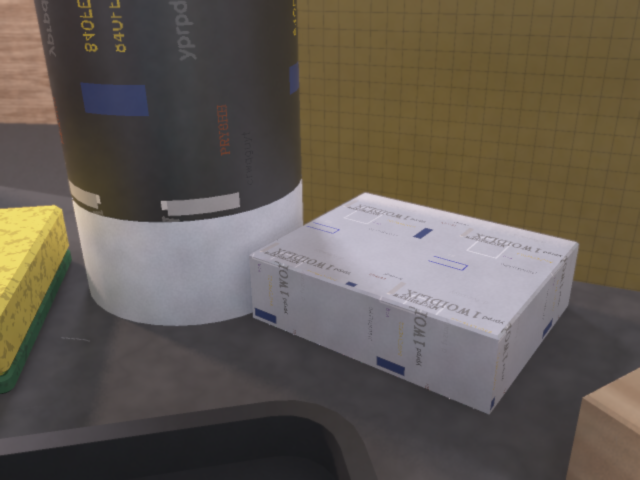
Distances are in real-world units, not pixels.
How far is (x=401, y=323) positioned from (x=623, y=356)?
0.077 m

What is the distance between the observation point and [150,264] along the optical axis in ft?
0.693

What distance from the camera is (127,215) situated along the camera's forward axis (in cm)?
20.5

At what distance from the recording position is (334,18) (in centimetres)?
59.4

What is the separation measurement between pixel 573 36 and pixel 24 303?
482mm

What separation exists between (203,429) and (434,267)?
0.091 metres

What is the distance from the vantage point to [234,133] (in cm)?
19.9

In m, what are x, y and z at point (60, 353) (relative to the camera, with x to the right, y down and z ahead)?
(-0.086, 0.038, 0.206)

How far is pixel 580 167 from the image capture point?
1.833ft

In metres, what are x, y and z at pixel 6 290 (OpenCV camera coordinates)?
(-0.098, 0.016, 0.193)

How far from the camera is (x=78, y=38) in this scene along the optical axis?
18.4cm

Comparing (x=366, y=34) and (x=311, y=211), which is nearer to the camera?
(x=366, y=34)

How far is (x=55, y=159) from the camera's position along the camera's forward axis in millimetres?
3050

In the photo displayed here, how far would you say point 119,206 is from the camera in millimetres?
204

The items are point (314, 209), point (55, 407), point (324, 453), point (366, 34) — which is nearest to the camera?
point (324, 453)

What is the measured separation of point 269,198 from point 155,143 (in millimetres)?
44

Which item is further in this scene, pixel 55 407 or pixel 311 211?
pixel 311 211
